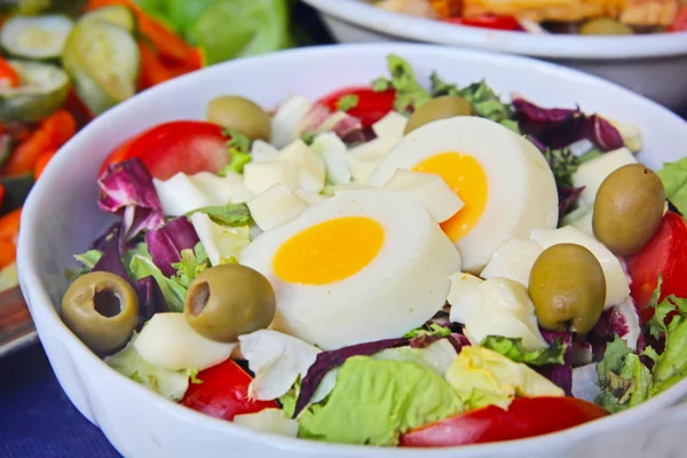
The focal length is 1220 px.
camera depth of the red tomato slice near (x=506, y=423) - 9.8 inches.
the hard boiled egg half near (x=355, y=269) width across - 1.4 inches.
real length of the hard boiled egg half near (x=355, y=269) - 2.0 inches.
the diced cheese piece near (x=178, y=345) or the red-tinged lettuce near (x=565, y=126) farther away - The red-tinged lettuce.
